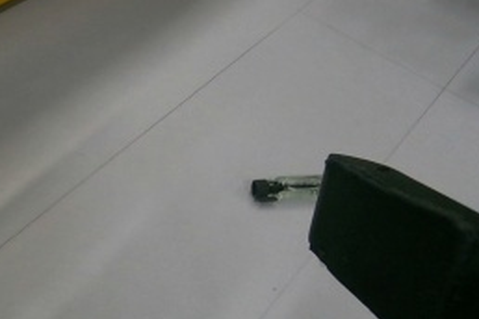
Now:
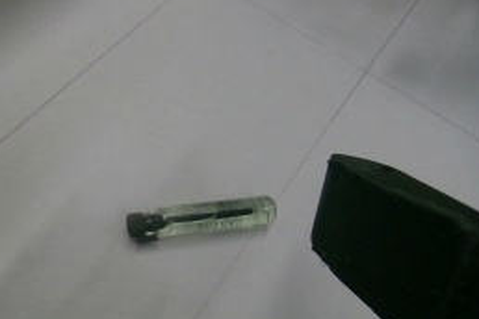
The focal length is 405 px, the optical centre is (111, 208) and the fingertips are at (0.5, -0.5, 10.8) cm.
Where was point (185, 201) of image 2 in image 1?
[297, 173]
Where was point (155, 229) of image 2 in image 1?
[275, 191]
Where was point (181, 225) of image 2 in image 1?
[295, 190]
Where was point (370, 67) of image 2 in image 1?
[447, 85]
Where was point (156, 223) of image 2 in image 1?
[277, 187]
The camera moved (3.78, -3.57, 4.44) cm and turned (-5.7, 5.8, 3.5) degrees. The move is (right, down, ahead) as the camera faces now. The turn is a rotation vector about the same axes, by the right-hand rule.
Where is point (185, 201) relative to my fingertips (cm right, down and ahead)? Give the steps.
Same point in image 1: (297, 173)
Lens distortion: small
Corrected for the turn = (297, 173) rotated by (5.7, -5.8, -3.5) degrees = (248, 124)
Shift in y = 124 - 201 = -77 px
Pixels from centre = 124 - 208 = -84 px
Depth = (focal length * move down - pixels from centre * move ahead) / shift = (405 * (-3.57) - (-84) * 4.44) / (-77) = (-1445.85 - (-372.96)) / (-77) = -1072.89 / (-77) = 13.9 cm
Right of the camera = (x - centre x) * depth / focal length = (185 - 111) * 13.9 / 405 = 2.5 cm
Down from the camera = (y - centre y) * depth / focal length = (201 - 208) * 13.9 / 405 = -0.2 cm
From the fingertips = (right, down, depth) - fingertips = (2.5, -0.2, 13.9) - (0.5, -0.5, 10.8) = (2.0, 0.3, 3.1) cm
Is that point where the fingertips would close? no
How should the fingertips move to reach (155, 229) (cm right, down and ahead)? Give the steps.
Same point in image 1: (275, 191)
Lens distortion: small
Corrected for the turn = (275, 191) rotated by (5.7, -5.8, -3.5) degrees = (228, 143)
Shift in y = 143 - 229 = -86 px
Pixels from centre = 143 - 208 = -65 px
Depth = (focal length * move down - pixels from centre * move ahead) / shift = (405 * (-3.57) - (-65) * 4.44) / (-86) = (-1445.85 - (-288.6)) / (-86) = -1157.25 / (-86) = 13.5 cm
Right of the camera = (x - centre x) * depth / focal length = (155 - 111) * 13.5 / 405 = 1.5 cm
Down from the camera = (y - centre y) * depth / focal length = (229 - 208) * 13.5 / 405 = 0.7 cm
From the fingertips = (right, down, depth) - fingertips = (1.5, 0.7, 13.5) - (0.5, -0.5, 10.8) = (1.0, 1.2, 2.7) cm
Is that point where the fingertips would close? no
